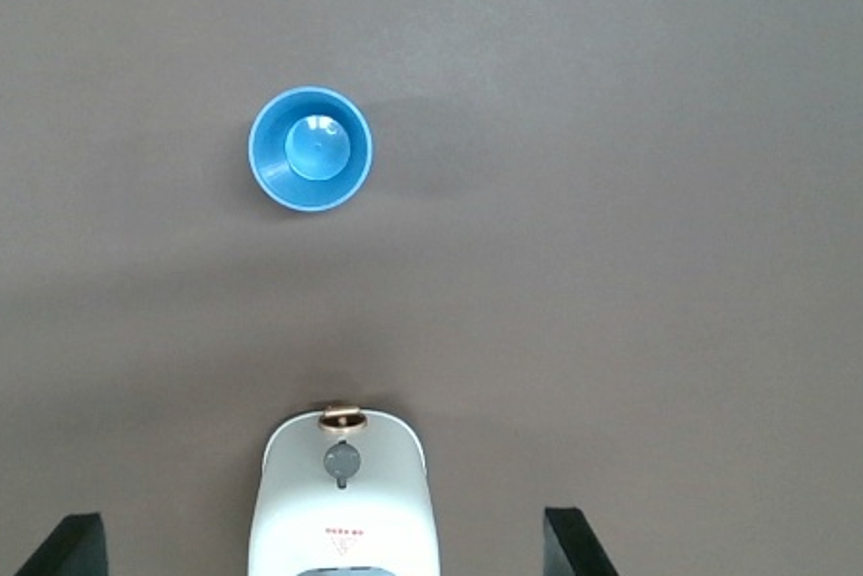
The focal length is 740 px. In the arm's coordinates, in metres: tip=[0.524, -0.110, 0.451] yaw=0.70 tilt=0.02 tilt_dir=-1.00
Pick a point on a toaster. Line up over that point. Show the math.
Toaster: at (341, 557)
Where the gripper would land: (357, 250)
Error right in the image: about -0.010 m
Error up in the image: about -0.178 m
Image right, in the arm's axes = (cos(yaw), sin(yaw)) = (cos(0.70), sin(0.70)) = (0.765, 0.644)
Image up, in the arm's axes = (-sin(yaw), cos(yaw)) = (-0.644, 0.765)
Move = error right * image right + error up * image up = -0.010 * (0.765, 0.644) + (-0.178) * (-0.644, 0.765) = (0.107, -0.143) m
New position = tip + move = (0.524, -0.110) + (0.107, -0.143) = (0.631, -0.253) m
Length of the move = sqrt(0.107^2 + (-0.143)^2) = 0.179 m
Lined up before the move (within 0.02 m)? 0.179 >= 0.02, so no
